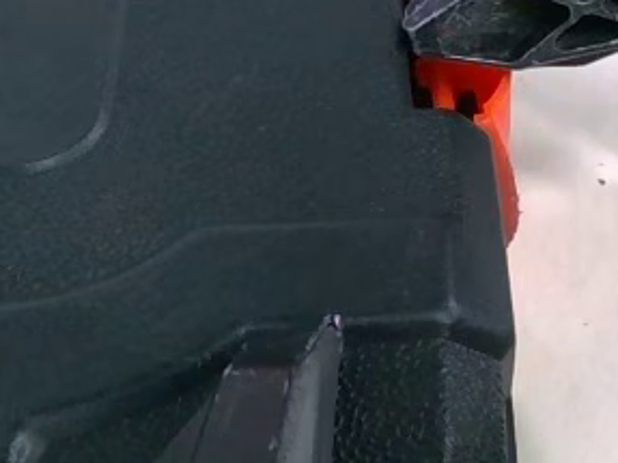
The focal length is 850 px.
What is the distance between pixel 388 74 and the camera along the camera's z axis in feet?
0.44

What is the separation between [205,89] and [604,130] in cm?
11.7

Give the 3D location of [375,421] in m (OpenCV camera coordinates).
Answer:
(0.008, 0.022, 0.099)

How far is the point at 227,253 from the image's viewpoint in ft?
0.37

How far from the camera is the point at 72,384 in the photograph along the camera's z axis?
0.10 meters

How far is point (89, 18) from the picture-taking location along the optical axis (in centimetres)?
14.2

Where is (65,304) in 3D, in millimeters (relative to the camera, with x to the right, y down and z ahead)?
(-29, 9, 108)

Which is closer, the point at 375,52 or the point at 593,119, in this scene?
the point at 375,52

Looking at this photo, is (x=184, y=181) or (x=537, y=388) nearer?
(x=184, y=181)

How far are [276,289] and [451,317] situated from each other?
0.072 ft

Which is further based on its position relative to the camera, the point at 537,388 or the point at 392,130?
the point at 537,388

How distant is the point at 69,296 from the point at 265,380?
32 mm

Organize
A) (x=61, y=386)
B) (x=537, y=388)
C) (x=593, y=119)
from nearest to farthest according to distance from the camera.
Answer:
(x=61, y=386) < (x=537, y=388) < (x=593, y=119)

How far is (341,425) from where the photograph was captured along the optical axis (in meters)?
0.10

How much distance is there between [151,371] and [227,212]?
0.03 metres

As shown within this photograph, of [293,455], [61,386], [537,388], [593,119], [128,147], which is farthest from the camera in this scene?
[593,119]

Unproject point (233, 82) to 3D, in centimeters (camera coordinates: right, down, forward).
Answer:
(-1.1, -2.2, 13.3)

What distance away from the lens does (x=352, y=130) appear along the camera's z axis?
0.13 m

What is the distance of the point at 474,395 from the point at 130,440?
1.58 inches

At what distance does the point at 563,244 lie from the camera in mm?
187

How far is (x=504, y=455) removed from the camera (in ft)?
0.32

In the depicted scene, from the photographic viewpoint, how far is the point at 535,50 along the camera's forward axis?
130mm
